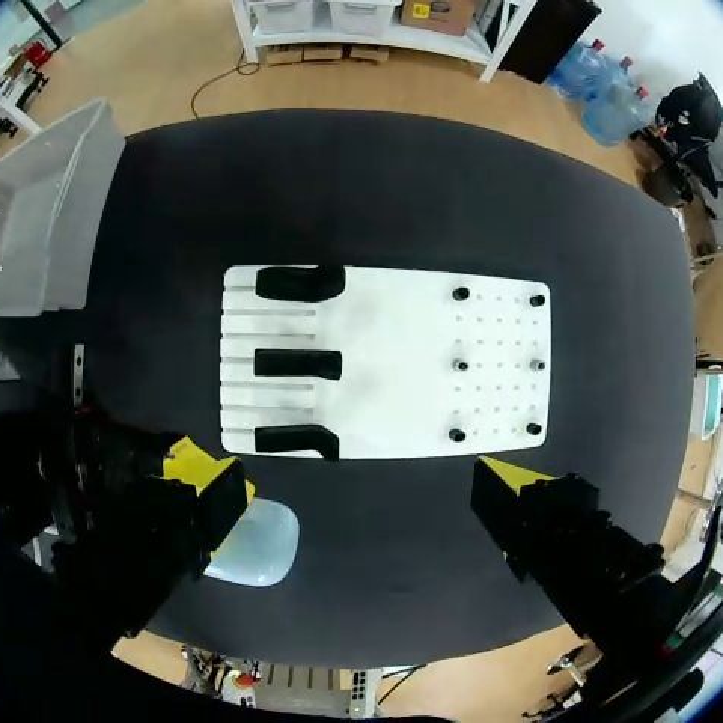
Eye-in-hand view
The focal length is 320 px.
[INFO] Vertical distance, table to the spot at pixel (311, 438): 0.03 metres
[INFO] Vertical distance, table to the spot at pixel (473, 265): 0.00 metres
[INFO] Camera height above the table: 0.26 metres
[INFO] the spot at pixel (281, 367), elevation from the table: 0.03 metres
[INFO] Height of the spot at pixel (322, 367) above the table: 0.03 metres
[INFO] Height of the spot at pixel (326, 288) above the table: 0.04 metres
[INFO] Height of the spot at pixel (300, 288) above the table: 0.03 metres
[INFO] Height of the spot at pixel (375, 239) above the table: 0.00 metres
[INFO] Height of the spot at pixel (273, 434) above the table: 0.03 metres
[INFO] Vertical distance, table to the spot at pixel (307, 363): 0.03 metres
